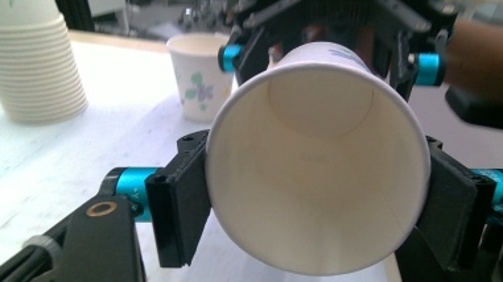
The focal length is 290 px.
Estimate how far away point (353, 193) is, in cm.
12.1
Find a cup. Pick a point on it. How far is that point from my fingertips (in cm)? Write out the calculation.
Where the fingertips would meet: pixel (306, 161), depth ≈ 11.2 cm
Cup: pixel (205, 83), depth ≈ 28.6 cm
Forward = object depth - fingertip depth = 28.6 - 11.2 = 17.4 cm
Right of the fingertips ≈ -8.4 cm
Down from the fingertips ≈ -6.8 cm
Straight-line distance = √(forward² + right² + down²) = √(17.4² + (-8.4)² + (-6.8)²) = 20.5 cm
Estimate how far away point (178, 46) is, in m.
0.294
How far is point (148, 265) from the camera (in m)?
0.178
